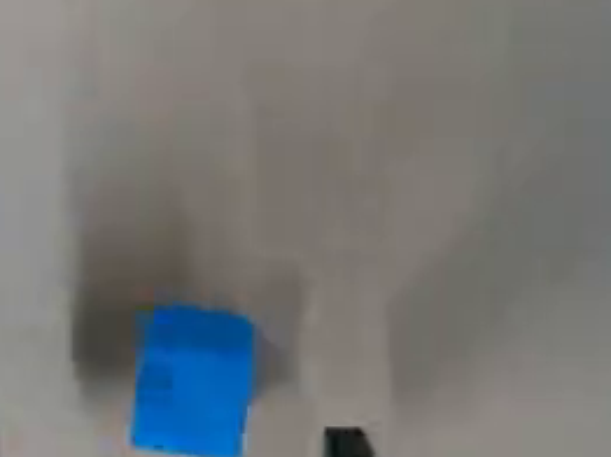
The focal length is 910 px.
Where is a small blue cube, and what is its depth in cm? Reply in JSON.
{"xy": [197, 357], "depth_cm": 15.3}
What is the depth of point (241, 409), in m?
0.153
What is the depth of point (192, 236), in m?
0.172
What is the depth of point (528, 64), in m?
0.164
